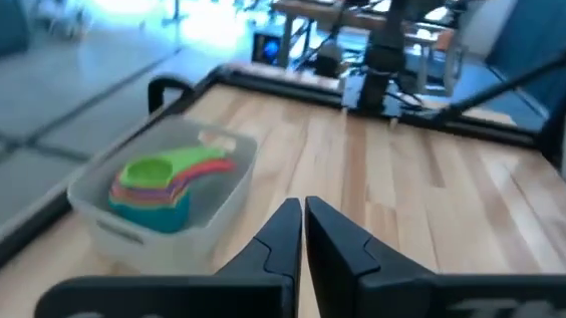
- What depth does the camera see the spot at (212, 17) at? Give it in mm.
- About 3741 millimetres.
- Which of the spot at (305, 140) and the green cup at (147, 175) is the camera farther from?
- It would be the spot at (305, 140).
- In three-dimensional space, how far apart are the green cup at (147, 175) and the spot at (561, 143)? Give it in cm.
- approx 86.6 centimetres
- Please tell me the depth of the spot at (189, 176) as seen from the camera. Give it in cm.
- It's 38.6 centimetres away.
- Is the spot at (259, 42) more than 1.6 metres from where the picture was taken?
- yes
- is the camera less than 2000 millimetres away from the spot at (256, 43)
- no
